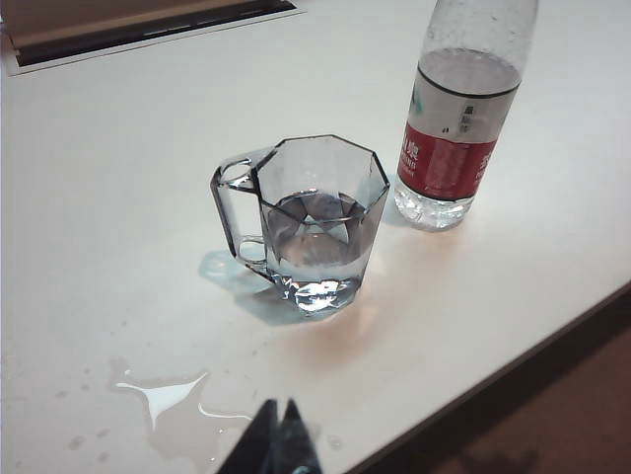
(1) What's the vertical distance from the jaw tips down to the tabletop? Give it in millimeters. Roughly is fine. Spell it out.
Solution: one hundred seventy-seven millimetres
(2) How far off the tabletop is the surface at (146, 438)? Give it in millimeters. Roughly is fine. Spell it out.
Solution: zero millimetres
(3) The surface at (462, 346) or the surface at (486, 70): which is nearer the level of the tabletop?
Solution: the surface at (462, 346)
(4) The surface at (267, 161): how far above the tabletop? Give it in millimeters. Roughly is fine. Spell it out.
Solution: one hundred millimetres
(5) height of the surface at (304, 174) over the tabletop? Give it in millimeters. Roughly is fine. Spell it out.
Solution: seventy-nine millimetres
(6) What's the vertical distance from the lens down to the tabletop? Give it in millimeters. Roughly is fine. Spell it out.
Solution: two hundred seventy-four millimetres
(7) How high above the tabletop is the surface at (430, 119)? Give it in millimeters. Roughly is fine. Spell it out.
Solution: ninety-eight millimetres
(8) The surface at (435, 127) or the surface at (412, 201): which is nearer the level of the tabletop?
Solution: the surface at (412, 201)
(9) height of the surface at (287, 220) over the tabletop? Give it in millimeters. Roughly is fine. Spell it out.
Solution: ninety-four millimetres
